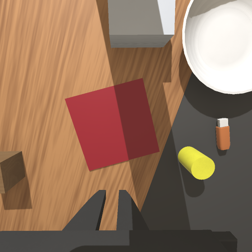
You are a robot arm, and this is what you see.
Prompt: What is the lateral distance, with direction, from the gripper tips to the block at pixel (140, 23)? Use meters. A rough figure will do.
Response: right: 0.03 m

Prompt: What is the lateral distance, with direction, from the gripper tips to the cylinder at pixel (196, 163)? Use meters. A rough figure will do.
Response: right: 0.10 m

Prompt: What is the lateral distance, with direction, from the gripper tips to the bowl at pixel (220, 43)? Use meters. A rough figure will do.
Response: right: 0.14 m

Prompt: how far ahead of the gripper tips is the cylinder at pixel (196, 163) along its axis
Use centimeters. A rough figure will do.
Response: 5 cm

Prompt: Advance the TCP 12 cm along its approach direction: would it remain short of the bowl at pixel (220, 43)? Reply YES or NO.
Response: NO

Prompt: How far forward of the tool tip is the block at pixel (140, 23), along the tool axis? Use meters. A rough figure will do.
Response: 0.03 m

